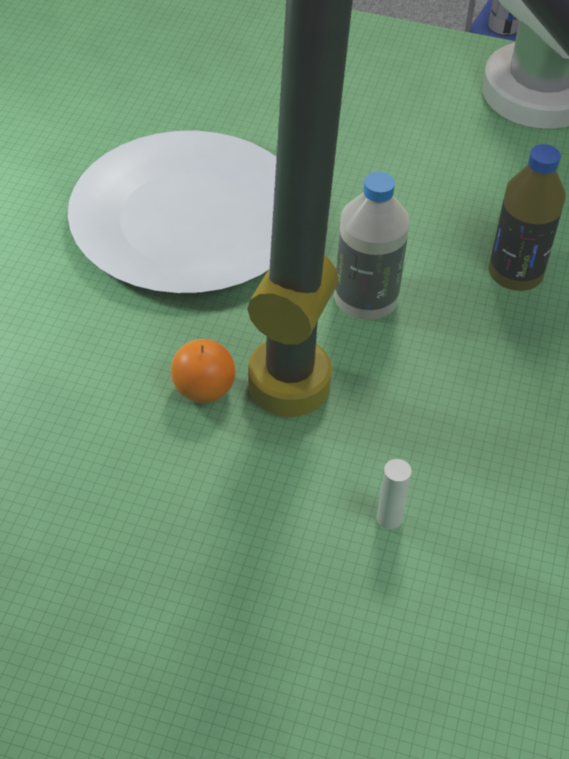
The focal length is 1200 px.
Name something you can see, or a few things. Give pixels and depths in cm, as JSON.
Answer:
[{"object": "bottle", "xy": [528, 221], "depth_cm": 122.3}, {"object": "cylinder", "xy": [393, 494], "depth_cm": 105.7}]

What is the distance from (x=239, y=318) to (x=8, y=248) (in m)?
0.27

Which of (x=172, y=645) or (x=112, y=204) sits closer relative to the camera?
(x=172, y=645)

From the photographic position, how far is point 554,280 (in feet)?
4.30

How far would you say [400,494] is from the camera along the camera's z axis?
1.06 m

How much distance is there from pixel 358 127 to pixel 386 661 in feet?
2.33

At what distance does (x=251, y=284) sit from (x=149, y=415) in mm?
206

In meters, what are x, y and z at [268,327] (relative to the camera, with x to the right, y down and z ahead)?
(-0.015, -0.048, 1.095)

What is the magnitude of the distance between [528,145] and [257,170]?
1.103 feet

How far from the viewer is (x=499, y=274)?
4.248 feet

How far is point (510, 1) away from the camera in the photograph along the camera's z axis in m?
1.41

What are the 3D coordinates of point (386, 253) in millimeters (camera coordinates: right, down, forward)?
(101, -126, 1193)

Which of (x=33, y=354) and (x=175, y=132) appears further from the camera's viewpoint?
(x=175, y=132)

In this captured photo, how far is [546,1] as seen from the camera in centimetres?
74.6

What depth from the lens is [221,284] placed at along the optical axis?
1.27 m

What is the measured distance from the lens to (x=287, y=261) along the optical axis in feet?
3.40

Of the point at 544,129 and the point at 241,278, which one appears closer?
the point at 241,278

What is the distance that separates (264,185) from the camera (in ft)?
4.53
